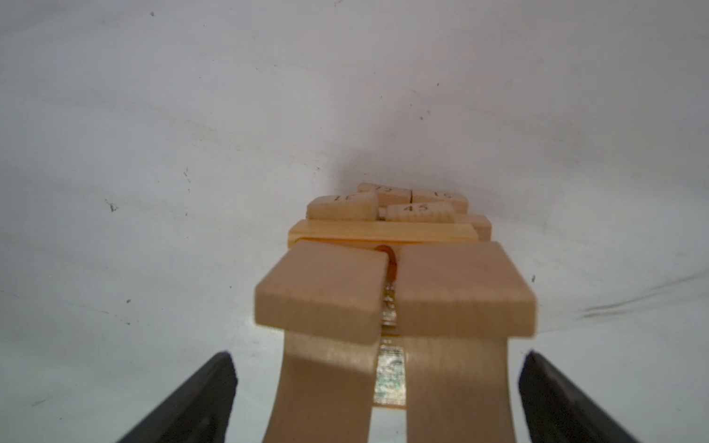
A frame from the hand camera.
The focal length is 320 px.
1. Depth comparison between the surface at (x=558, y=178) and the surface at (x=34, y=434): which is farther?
The surface at (x=34, y=434).
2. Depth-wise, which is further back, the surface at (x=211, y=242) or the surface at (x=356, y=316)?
The surface at (x=211, y=242).
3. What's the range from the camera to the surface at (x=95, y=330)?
20.7 centimetres.
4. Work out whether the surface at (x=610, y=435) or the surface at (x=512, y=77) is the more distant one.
The surface at (x=512, y=77).
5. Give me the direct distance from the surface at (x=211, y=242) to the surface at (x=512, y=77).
16.8 centimetres.
